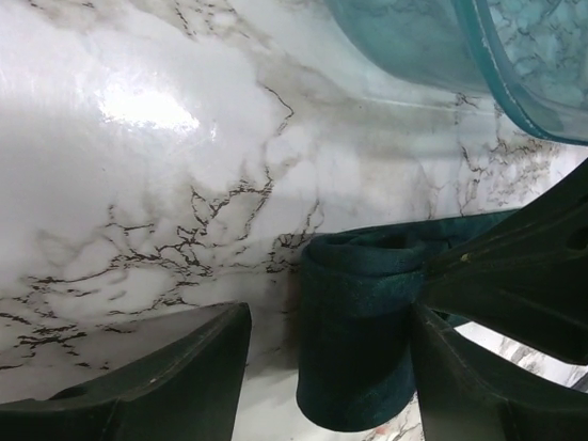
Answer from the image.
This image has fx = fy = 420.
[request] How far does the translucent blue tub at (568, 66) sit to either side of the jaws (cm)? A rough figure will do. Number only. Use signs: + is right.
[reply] 17
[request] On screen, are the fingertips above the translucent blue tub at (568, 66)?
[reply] no
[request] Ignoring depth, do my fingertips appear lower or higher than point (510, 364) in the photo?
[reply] higher
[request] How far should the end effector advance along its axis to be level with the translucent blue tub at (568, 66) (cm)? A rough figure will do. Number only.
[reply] 22
